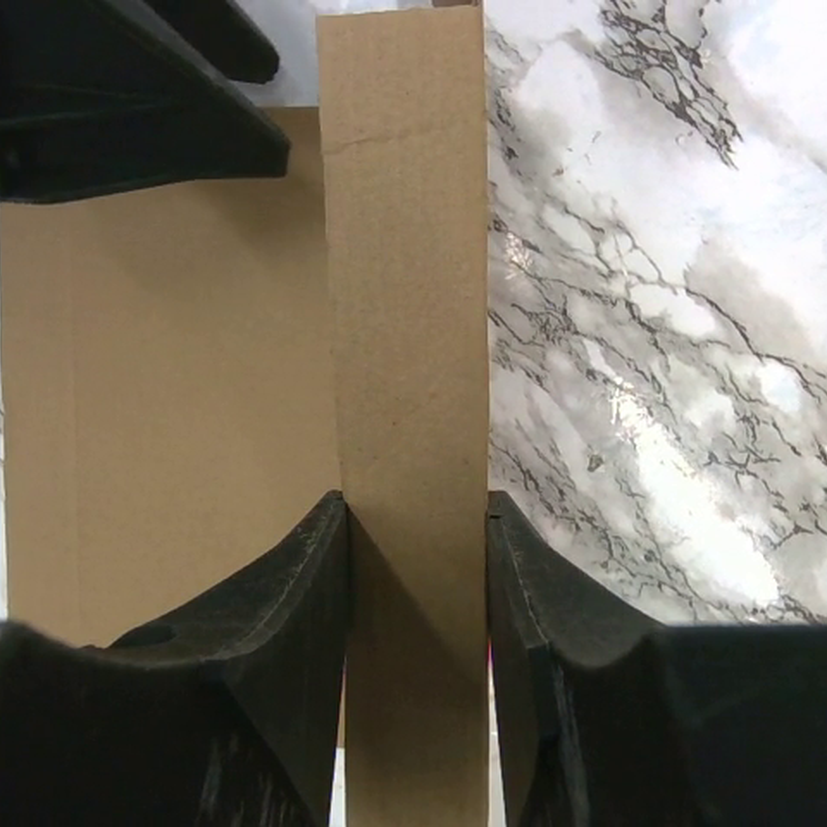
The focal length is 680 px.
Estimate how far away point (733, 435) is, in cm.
24.8
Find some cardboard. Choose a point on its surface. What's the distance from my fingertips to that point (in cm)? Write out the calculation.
Where the fingertips would meet: pixel (419, 506), depth ~ 14.9 cm
Cardboard: pixel (402, 76), depth ~ 11.4 cm
Ahead = object depth - fingertip depth = 11.4 - 14.9 = -3.5 cm
Right of the fingertips ~ -0.2 cm
Down from the fingertips ~ -7.7 cm
Total distance = sqrt(ahead**2 + right**2 + down**2) = sqrt((-3.5)**2 + (-0.2)**2 + (-7.7)**2) = 8.5 cm
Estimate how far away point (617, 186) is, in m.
0.24
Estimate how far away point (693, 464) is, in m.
0.25
